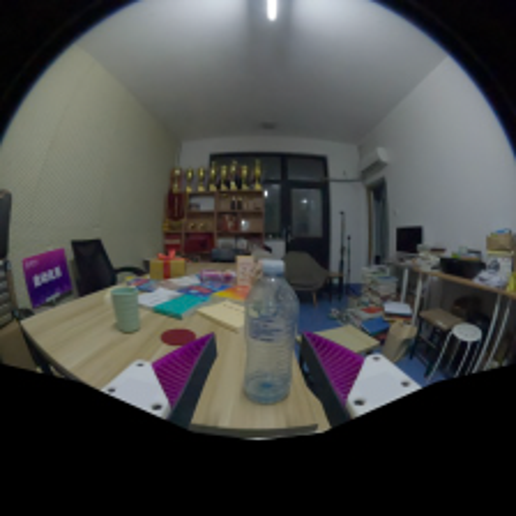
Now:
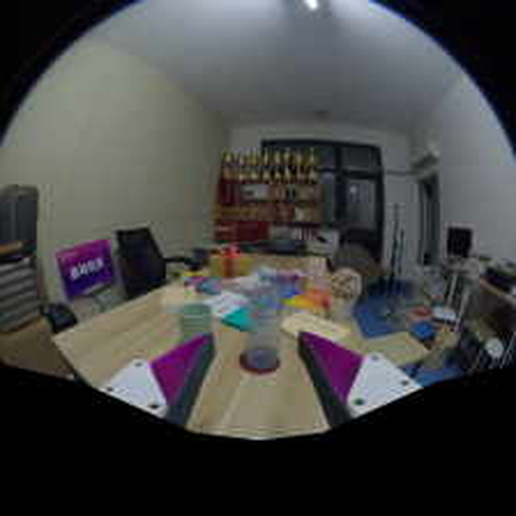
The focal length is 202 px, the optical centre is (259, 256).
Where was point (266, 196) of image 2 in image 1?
[212, 209]
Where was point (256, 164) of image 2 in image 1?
[203, 177]
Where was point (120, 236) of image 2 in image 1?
[75, 246]
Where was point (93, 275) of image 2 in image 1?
[52, 284]
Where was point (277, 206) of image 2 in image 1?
[222, 217]
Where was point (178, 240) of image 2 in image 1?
[128, 253]
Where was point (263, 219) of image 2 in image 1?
[209, 231]
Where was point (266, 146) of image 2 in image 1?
[214, 159]
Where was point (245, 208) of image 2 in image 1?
[192, 221]
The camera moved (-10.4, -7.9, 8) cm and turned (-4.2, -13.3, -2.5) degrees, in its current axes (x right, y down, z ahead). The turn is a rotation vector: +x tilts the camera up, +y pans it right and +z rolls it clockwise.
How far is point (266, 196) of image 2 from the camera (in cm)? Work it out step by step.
Same point in image 1: (212, 209)
Lens distortion: small
Without the rotation = (212, 209) rotated by (4.2, 13.3, 2.5) degrees = (262, 193)
Disparity in x = 262 - 266 = -4 px, too small to triangulate
Depth ≈ 347.4 cm
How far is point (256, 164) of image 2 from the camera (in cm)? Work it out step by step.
Same point in image 1: (203, 177)
Lens distortion: too large to triangulate
Depth ≈ 343.5 cm
